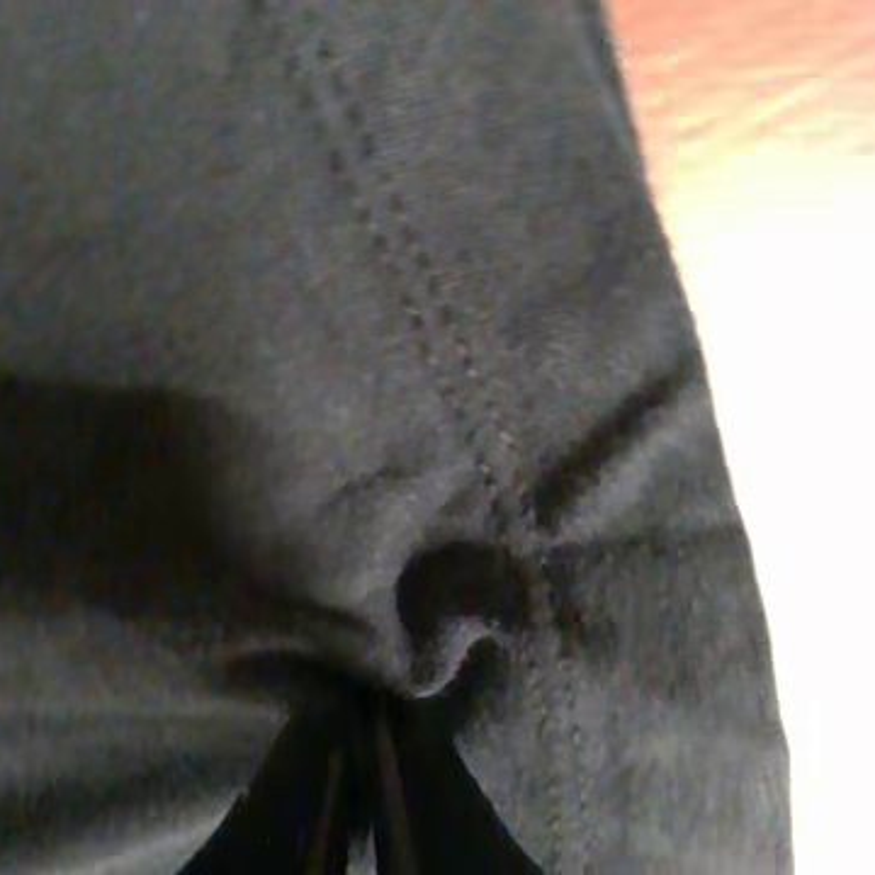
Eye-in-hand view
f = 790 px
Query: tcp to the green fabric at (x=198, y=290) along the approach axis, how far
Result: about 1.2 centimeters
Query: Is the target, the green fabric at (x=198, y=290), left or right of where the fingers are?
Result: left
